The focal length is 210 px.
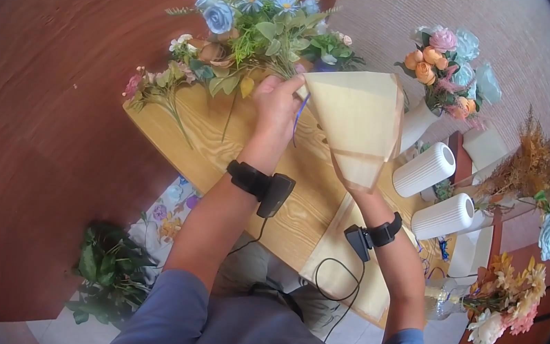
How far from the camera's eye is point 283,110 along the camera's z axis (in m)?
0.305

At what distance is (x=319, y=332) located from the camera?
479 millimetres

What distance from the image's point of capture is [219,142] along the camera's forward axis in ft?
1.693

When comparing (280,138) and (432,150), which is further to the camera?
(432,150)

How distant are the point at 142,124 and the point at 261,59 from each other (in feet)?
1.308

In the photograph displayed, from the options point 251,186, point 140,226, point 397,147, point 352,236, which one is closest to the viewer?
point 397,147

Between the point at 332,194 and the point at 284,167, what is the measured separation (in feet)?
0.461

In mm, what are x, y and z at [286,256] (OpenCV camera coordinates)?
(25, 187, 445)

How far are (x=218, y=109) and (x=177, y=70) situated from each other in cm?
16.2

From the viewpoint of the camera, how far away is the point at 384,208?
32.1 centimetres

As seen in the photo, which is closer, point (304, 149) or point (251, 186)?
point (251, 186)

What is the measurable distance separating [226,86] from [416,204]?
0.652 meters

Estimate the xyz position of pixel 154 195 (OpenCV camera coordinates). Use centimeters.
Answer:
(-67.9, 13.8, 105.6)

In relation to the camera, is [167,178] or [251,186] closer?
[251,186]

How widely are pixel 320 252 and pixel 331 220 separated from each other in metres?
0.084

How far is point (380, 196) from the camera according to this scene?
327 mm

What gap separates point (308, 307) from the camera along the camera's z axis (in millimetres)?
531

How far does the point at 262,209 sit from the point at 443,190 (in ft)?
1.926

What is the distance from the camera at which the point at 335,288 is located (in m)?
0.430

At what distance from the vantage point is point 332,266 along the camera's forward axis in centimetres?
44.9

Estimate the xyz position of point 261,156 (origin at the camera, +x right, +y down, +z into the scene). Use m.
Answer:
(-0.020, -0.022, 0.309)

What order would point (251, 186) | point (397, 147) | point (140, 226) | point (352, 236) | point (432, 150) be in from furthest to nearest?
point (140, 226), point (432, 150), point (352, 236), point (251, 186), point (397, 147)

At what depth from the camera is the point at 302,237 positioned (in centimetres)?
46.9
